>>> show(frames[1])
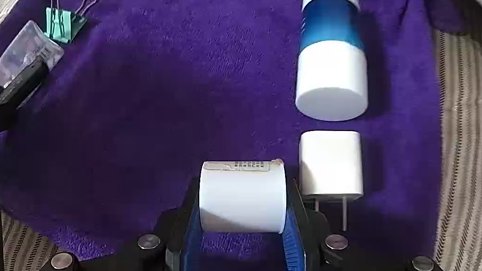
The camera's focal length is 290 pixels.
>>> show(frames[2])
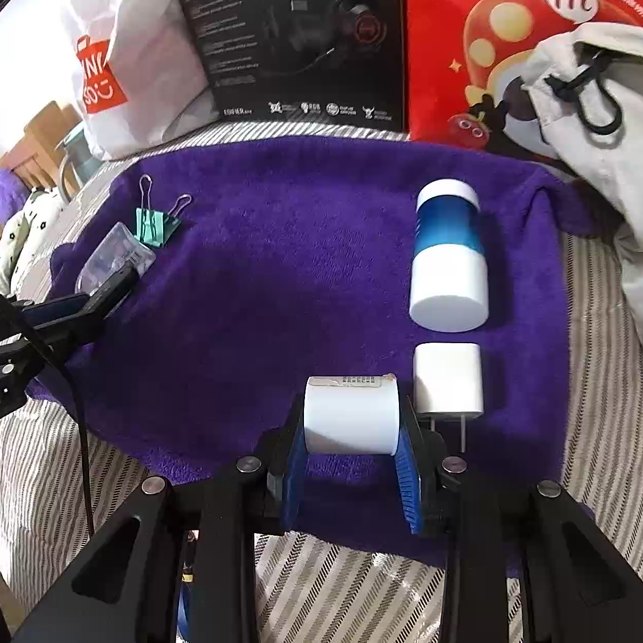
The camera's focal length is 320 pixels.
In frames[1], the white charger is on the right.
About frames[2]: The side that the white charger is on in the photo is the right.
